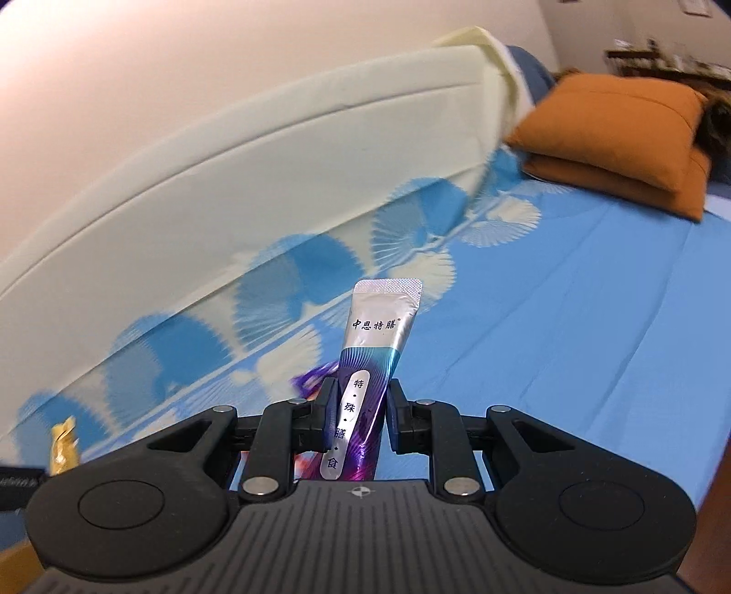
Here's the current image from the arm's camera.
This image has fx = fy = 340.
The picture puts the purple-silver sachet at (370, 366) at a depth of 14 cm.
A straight line from the purple-silver sachet at (370, 366) to point (86, 310) would be 58 cm long.
From where the picture was taken, point (305, 194) is about 60 cm away.
In the comparison between point (512, 544) and point (477, 366), the closer to the camera is point (512, 544).
Relative to the camera, point (78, 249) sits at a depth of 43 cm.
The camera is separated from point (651, 348) by 32 cm.
Of point (384, 406) and point (86, 310), the one sitting further away is point (86, 310).
The real-world distance between point (78, 249) and point (305, 194) is approximately 43 cm.
